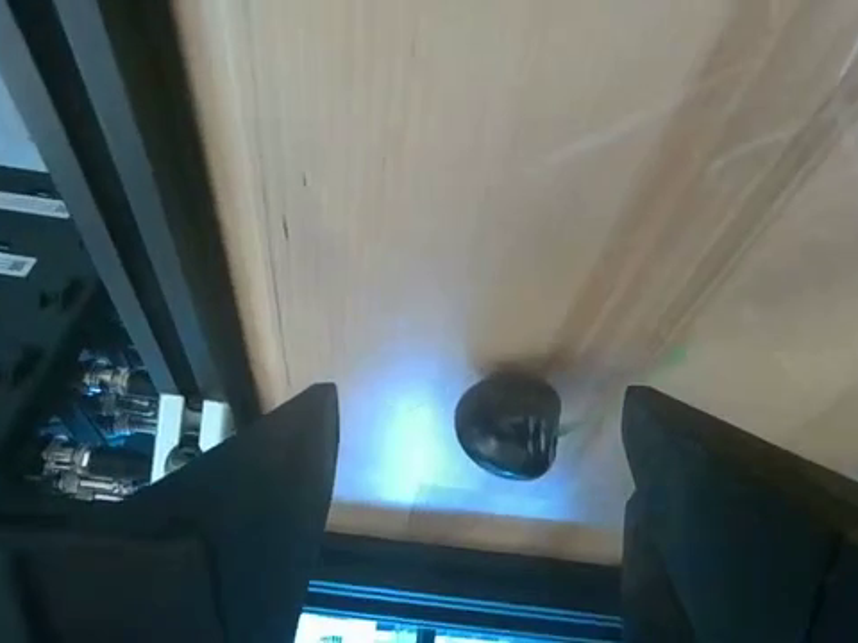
How far should the jaws open to grab the dark berry at (x=508, y=425)? Answer: about 2.4 cm
Guess how far the dark berry at (x=508, y=425) is from the lens. Answer: about 12.4 cm
